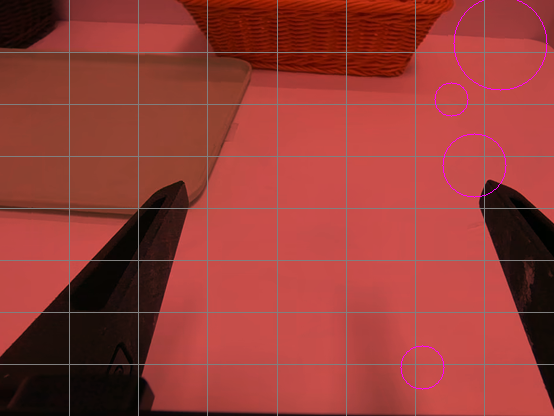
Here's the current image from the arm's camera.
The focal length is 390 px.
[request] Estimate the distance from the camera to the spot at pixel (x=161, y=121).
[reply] 367 mm.
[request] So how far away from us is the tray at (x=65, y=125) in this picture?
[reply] 364 mm.
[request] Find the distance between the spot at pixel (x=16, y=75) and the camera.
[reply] 448 mm.
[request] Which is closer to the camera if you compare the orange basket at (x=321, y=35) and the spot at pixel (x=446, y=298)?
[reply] The spot at pixel (x=446, y=298).
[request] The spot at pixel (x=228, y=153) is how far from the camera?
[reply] 328 mm.
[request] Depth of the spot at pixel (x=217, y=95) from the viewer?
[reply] 406 mm.
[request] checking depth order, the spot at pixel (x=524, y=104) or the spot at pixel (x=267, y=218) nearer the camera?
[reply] The spot at pixel (x=267, y=218).
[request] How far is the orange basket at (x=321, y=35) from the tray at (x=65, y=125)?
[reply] 268 mm.
